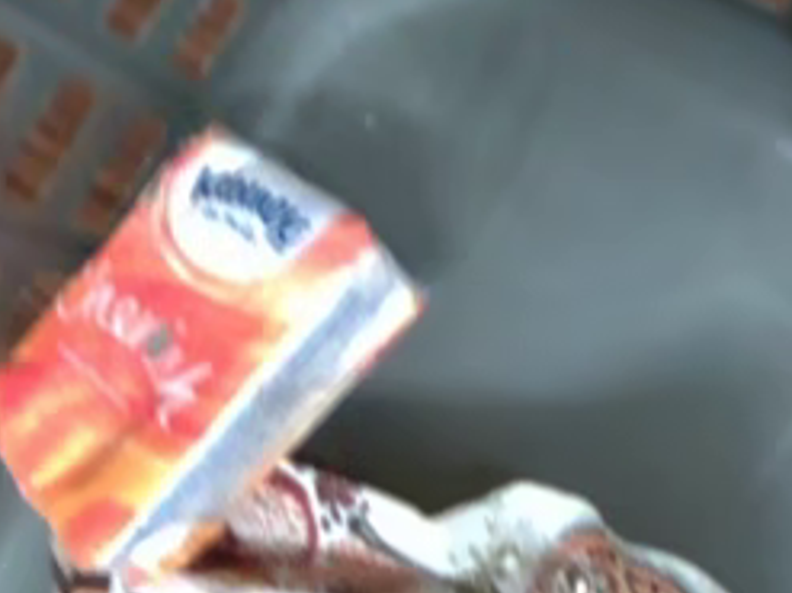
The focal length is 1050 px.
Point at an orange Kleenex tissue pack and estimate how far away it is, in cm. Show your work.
Location: (226, 315)
Edges: (41, 513), (328, 198)
Size in pixels = √((328 − 41)² + (513 − 198)²) = 426 px
Physical size ≈ 7.6 cm
Distance from the camera = focal length × physical size / size in pixels = 1050 × 7.6 / 426 = 18.7 cm
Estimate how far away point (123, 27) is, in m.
0.19
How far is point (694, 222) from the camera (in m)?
0.20
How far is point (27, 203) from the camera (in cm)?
19.2
